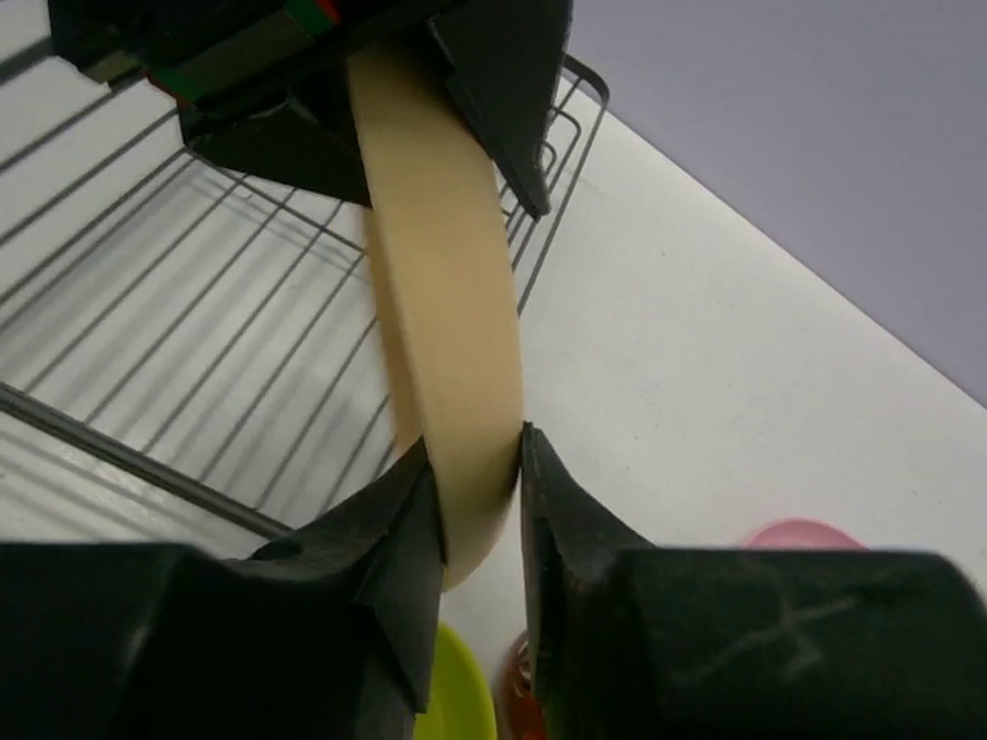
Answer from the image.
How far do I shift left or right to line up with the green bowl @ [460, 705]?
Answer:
left 1.5 cm
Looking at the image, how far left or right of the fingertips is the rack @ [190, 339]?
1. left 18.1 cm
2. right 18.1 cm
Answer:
1
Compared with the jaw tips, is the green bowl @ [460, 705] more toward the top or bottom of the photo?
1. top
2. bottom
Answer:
2
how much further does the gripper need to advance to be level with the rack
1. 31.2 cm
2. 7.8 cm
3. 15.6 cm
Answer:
3
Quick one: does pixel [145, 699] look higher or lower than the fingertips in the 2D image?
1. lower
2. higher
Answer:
1
